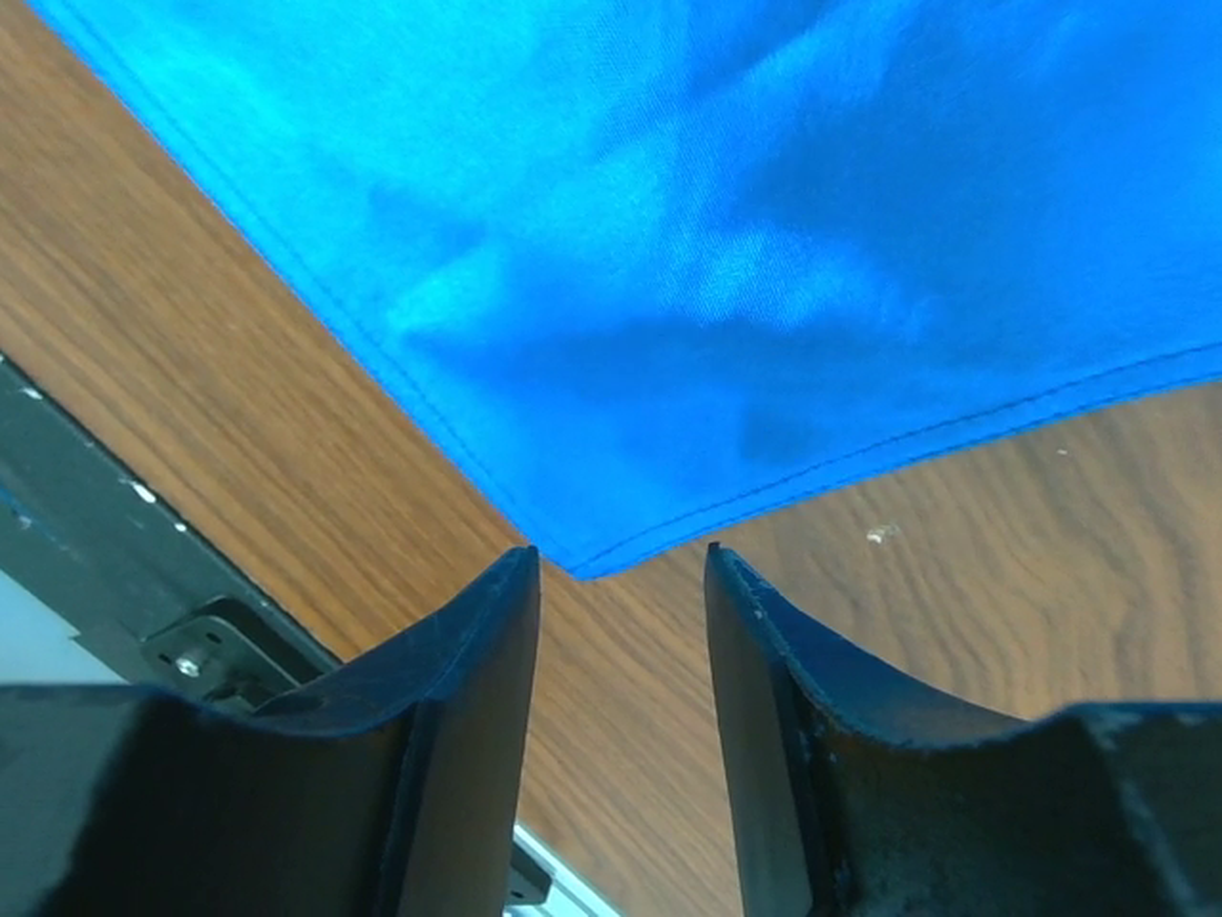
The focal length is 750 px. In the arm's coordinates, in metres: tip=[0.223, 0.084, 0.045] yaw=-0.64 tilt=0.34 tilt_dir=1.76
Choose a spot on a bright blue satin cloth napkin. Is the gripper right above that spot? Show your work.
Bright blue satin cloth napkin: at (694, 266)
Going straight down, the gripper lands at: (659, 457)
Error right in the picture ≈ 0.006 m
Error up in the picture ≈ 0.048 m
Picture right, in the arm's axes = (cos(yaw), sin(yaw)) = (cos(-0.64), sin(-0.64)) = (0.802, -0.597)
Picture up, in the arm's axes = (-sin(yaw), cos(yaw)) = (0.597, 0.802)
Move = error right × picture right + error up × picture up = 0.006 × (0.802, -0.597) + 0.048 × (0.597, 0.802) = (0.033, 0.035) m
New position = tip + move = (0.223, 0.084) + (0.033, 0.035) = (0.256, 0.119) m
Distance to move = √(0.033² + 0.035²) = 0.048 m
Lined up (within 0.02 m)? 0.048 ≥ 0.02, so no
